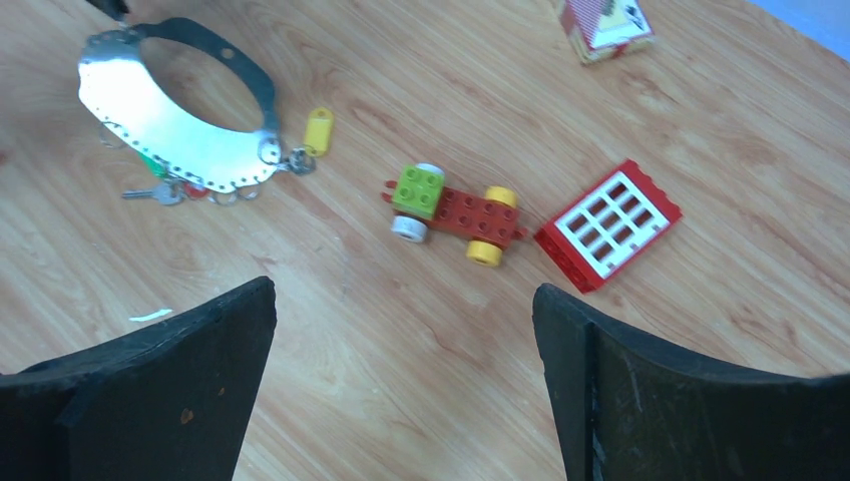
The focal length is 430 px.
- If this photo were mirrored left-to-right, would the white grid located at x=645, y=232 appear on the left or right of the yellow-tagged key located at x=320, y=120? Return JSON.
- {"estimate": "left"}
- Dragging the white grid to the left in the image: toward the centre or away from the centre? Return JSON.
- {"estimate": "toward the centre"}
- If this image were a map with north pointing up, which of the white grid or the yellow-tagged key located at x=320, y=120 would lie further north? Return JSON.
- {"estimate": "the yellow-tagged key"}
